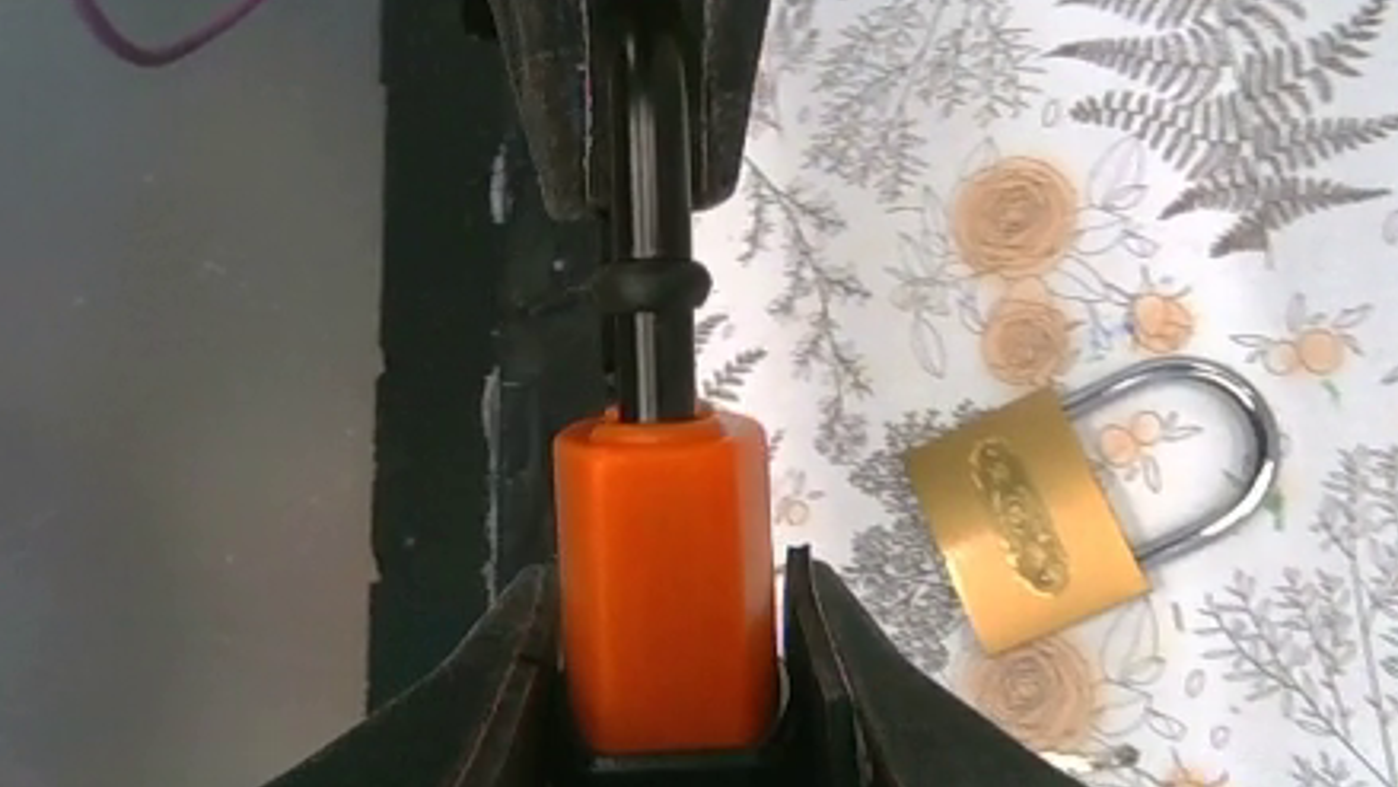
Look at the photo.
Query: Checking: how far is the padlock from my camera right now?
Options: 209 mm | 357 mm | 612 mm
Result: 357 mm
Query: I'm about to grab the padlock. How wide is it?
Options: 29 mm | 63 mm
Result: 63 mm
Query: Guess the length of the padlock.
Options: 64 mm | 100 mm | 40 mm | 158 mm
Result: 100 mm
